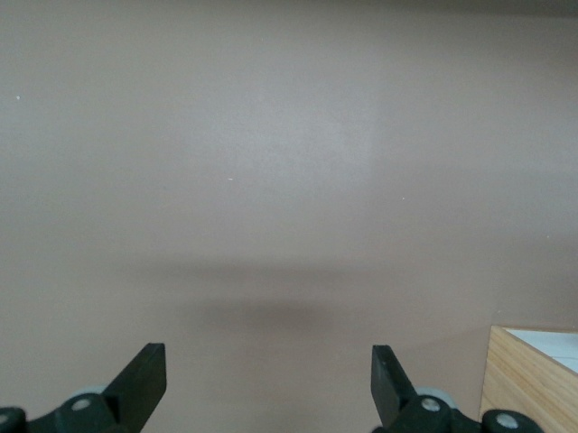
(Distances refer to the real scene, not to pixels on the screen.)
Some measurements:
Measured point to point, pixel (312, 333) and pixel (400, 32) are 49.3 cm apart.
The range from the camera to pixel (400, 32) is 53.2 cm.
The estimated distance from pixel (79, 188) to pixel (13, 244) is 13.6 cm.
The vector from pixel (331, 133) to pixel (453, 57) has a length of 22.4 cm.
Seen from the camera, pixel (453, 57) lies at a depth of 54.0 cm.
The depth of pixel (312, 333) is 57.2 cm.
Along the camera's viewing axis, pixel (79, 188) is 53.3 cm out.
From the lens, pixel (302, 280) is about 56.4 cm away.
